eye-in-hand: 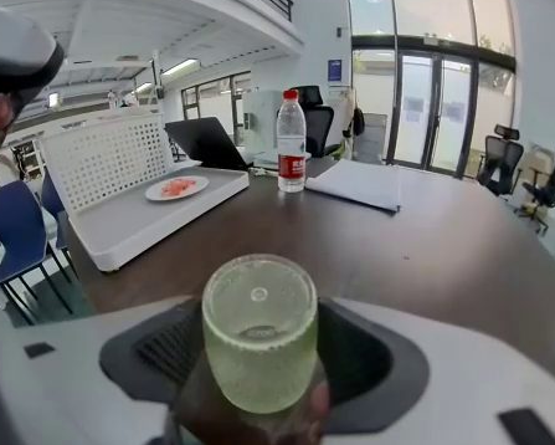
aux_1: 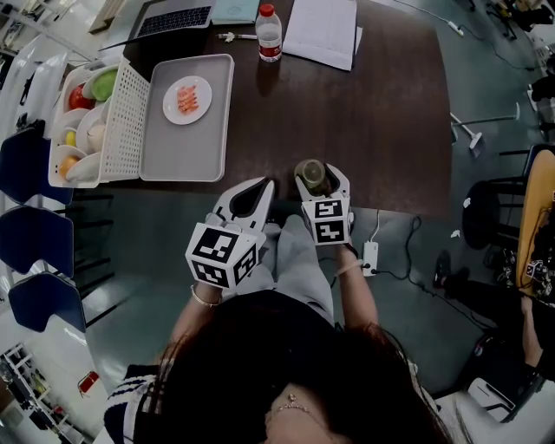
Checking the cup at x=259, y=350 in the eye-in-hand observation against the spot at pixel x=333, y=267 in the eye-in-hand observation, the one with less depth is the cup at x=259, y=350 in the eye-in-hand observation.
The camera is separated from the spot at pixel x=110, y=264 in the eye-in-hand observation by 0.198 meters.
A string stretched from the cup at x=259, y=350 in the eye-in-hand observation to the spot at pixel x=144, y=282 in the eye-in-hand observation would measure 0.201 meters.
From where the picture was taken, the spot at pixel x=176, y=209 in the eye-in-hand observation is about 0.333 meters away.
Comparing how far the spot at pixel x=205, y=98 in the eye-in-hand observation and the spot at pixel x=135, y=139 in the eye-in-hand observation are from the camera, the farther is the spot at pixel x=205, y=98 in the eye-in-hand observation.
